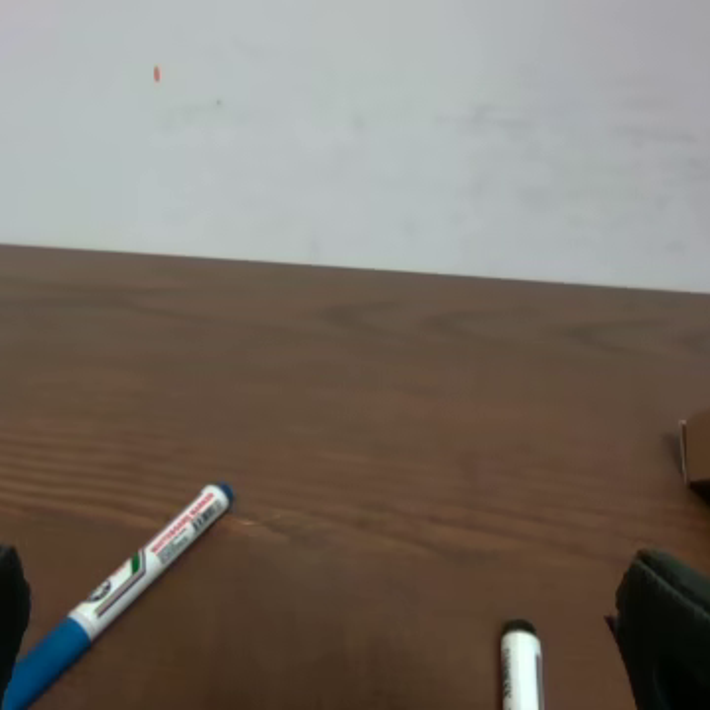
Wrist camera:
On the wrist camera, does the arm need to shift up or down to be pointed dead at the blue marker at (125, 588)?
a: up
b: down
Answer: b
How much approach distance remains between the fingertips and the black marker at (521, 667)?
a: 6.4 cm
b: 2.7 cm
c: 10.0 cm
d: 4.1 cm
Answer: c
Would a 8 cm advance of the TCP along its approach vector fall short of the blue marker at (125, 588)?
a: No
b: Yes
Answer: b
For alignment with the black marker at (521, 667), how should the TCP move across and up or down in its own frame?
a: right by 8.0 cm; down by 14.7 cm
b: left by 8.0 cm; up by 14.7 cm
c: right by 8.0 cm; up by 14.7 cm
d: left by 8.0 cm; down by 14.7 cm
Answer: a
